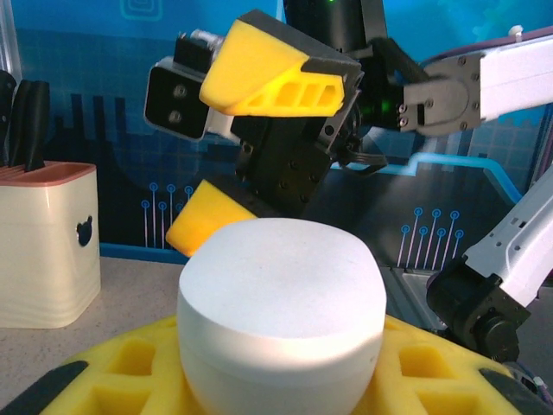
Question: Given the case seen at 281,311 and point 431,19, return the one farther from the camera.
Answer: point 431,19

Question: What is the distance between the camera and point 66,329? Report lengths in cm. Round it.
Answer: approximately 45 centimeters

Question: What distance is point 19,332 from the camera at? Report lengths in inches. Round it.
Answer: approximately 17 inches

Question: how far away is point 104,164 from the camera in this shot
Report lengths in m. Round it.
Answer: approximately 0.68 meters

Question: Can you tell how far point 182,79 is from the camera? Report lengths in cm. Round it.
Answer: approximately 21 centimeters

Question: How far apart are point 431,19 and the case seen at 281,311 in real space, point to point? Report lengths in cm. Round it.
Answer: approximately 69 centimeters

